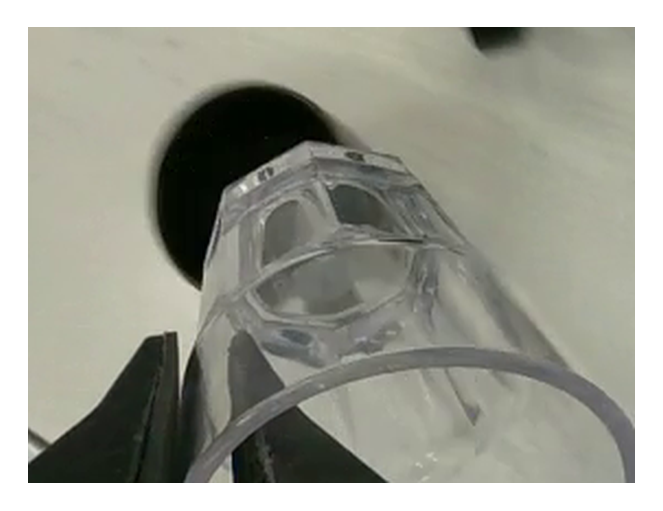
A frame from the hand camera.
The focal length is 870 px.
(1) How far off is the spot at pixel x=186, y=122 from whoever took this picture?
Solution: 26.7 centimeters or so.
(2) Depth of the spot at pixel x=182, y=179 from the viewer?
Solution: Estimated at 27.3 centimeters.
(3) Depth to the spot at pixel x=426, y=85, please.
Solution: Roughly 32.8 centimeters from the viewpoint.
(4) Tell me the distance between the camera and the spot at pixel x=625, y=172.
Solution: The camera is 30.6 centimeters from the spot at pixel x=625, y=172.
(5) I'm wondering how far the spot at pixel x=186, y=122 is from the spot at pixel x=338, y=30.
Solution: 9.8 centimeters
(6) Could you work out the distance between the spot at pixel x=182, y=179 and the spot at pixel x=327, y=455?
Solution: The distance is about 19.6 centimeters.
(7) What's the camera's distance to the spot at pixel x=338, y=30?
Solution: The camera is 33.9 centimeters from the spot at pixel x=338, y=30.
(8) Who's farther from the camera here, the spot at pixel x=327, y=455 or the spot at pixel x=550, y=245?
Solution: Looks like the spot at pixel x=550, y=245.
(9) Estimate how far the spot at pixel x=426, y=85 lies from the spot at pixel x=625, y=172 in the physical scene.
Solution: Roughly 7.6 centimeters in a straight line.
